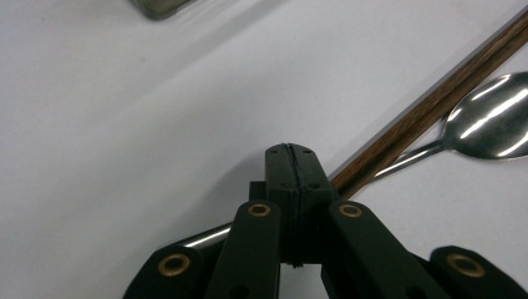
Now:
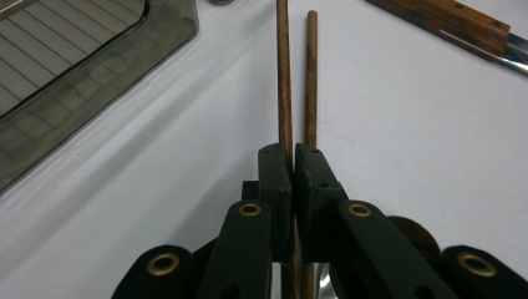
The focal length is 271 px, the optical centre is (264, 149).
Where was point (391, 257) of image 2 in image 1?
on the gripper
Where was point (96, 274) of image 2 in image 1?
[253, 82]
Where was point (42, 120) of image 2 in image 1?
out of view
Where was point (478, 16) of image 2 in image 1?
out of view
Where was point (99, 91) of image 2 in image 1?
out of view
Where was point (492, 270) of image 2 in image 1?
on the gripper
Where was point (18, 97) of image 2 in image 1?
out of view
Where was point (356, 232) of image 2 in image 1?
on the gripper
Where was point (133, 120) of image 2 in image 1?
out of view
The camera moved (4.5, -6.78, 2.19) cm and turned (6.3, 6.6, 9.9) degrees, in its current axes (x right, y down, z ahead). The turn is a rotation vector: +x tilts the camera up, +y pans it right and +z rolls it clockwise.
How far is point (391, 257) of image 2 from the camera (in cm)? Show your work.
In image 1: it moves with the camera, so can't triangulate
Estimated depth ≈ 5.5 cm
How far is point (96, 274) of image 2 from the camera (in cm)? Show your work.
In image 1: (253, 82)
Lens distortion: small
Without the rotation = (253, 82) rotated by (-6.3, -6.6, -9.9) degrees = (213, 118)
Disparity in y = 118 - 274 = -156 px
Pixels from centre = 118 - 149 = -31 px
Depth = (focal length × move down - pixels from centre × move ahead) / disparity = (271 × (-6.78) - (-31) × 2.19) / (-156) = (-1837.38 - (-67.89)) / (-156) = -1769.49 / (-156) = 11.3 cm
